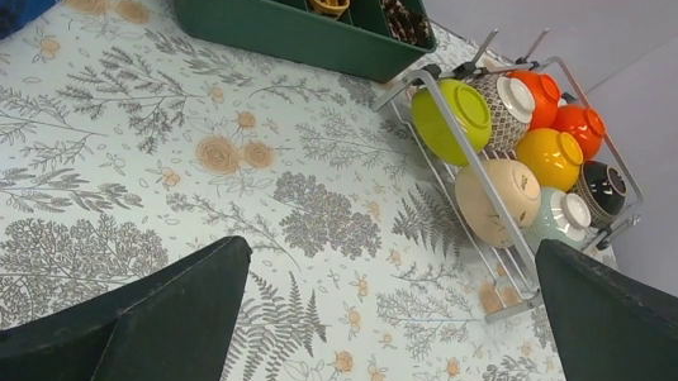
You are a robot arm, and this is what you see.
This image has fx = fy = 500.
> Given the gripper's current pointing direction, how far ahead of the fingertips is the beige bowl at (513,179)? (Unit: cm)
28.9
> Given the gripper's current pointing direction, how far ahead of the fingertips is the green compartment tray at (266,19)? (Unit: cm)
35.6
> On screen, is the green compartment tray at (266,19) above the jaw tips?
yes
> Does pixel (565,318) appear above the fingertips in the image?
no
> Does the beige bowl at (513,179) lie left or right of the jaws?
right
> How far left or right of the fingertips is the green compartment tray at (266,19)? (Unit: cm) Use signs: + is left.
+12.7
